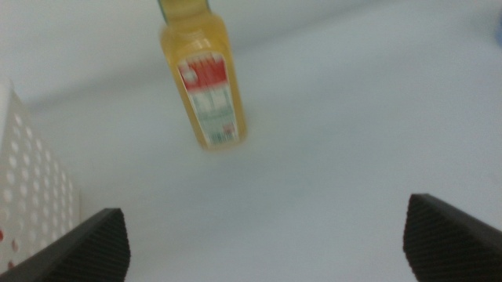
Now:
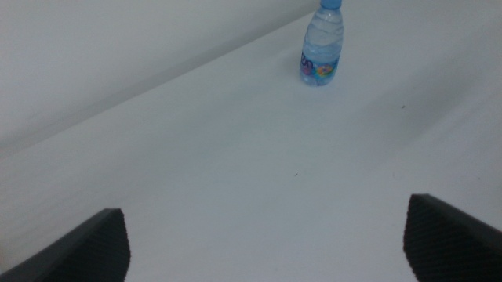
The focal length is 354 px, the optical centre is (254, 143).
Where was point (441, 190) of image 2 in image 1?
out of view
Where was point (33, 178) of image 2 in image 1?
[138, 127]
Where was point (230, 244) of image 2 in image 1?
[381, 260]
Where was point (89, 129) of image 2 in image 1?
hidden
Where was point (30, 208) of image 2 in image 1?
[128, 160]
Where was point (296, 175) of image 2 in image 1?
[492, 177]
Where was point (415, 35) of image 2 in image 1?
out of view
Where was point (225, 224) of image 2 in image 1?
[373, 228]
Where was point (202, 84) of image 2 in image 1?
[349, 44]
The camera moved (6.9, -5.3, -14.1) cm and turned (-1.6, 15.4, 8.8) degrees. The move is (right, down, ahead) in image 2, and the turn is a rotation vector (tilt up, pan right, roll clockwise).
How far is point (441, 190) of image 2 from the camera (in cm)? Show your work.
In image 1: out of view, so can't triangulate
Depth by eye ≈ 51.2 cm
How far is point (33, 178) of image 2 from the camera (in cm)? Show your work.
In image 1: (138, 127)
Lens distortion: small
Corrected for the turn = (138, 127) rotated by (1.6, -15.4, -8.8) degrees = (17, 143)
Disparity in y = 143 − 178 = -35 px
Pixels from centre = 143 − 143 = 0 px
Depth = (focal length × move down − pixels from centre × move ahead) ÷ disparity = (354 × (-5.3) − 0 × (-14.1)) ÷ (-35) = (-1876.2 − 0) ÷ (-35) = -1876.2 ÷ (-35) = 53.6 cm
